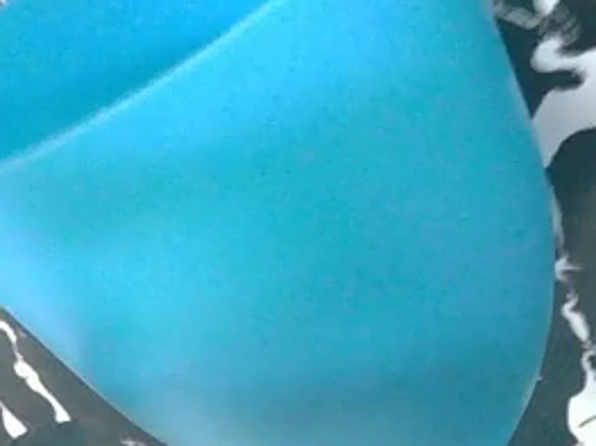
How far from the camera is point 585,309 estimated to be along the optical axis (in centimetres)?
19.3

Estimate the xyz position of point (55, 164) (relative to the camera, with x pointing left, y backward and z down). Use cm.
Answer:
(2.3, -9.8, -0.6)

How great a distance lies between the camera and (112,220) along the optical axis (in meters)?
0.10

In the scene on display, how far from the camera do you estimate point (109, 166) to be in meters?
0.10

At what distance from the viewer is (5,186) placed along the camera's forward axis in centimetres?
10.1

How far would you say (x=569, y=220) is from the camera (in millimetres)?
184

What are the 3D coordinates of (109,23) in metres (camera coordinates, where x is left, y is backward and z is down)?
(0.029, -0.160, -0.031)

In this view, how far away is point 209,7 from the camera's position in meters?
0.16

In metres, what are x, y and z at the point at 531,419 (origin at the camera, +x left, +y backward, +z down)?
(-0.052, -0.213, 0.044)

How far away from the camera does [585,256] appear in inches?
7.34

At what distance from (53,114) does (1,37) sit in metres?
0.01

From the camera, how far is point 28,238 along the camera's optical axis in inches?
4.15

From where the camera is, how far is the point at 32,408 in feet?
0.90
